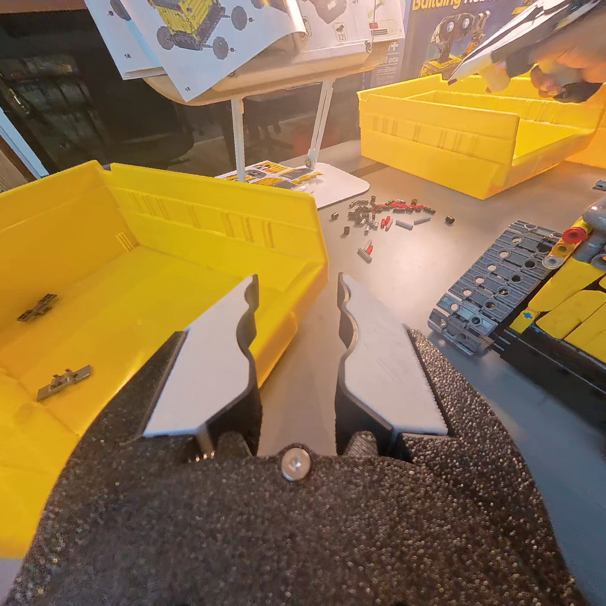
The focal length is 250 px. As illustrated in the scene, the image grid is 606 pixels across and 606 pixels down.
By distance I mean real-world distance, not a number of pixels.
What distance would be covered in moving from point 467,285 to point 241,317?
0.17 m

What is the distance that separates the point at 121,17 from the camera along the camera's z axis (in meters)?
0.21

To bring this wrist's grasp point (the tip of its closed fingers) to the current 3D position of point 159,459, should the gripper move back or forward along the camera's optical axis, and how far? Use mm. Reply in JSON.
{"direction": "back", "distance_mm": 96}

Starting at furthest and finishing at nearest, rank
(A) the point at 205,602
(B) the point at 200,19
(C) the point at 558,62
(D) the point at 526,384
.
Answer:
(C) the point at 558,62
(B) the point at 200,19
(D) the point at 526,384
(A) the point at 205,602

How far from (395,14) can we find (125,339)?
1.692 ft

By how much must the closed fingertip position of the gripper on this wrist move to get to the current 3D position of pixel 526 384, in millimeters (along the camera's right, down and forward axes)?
(158, 73, 28)

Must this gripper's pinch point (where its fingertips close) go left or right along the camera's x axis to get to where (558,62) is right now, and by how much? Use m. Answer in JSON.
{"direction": "right", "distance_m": 0.330}

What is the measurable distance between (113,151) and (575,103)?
2181 mm

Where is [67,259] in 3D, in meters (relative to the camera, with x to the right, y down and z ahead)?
(-0.264, -0.048, 0.285)

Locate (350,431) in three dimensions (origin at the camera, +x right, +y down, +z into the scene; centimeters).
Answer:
(1.4, 3.9, 7.8)

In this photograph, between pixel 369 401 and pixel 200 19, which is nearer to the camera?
pixel 369 401

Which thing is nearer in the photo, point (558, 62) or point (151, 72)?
point (151, 72)

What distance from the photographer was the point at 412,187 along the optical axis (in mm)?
406

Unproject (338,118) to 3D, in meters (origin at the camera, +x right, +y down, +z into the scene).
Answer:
(0.078, -0.404, 0.556)

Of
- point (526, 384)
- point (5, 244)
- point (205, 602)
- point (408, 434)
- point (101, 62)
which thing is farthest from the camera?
point (101, 62)

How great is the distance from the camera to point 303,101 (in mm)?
2076

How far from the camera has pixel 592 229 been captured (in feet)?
0.41

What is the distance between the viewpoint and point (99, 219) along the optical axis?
301 millimetres

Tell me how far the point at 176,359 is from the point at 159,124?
224.0 cm

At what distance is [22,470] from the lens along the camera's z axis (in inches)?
4.29

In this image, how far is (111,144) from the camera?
1.65m

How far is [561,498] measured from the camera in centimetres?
13.7

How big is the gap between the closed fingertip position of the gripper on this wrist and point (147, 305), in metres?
0.20

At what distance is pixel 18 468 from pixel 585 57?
2.031ft

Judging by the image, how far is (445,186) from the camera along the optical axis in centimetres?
39.6

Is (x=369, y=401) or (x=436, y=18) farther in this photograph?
(x=436, y=18)

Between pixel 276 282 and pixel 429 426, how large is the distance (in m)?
0.21
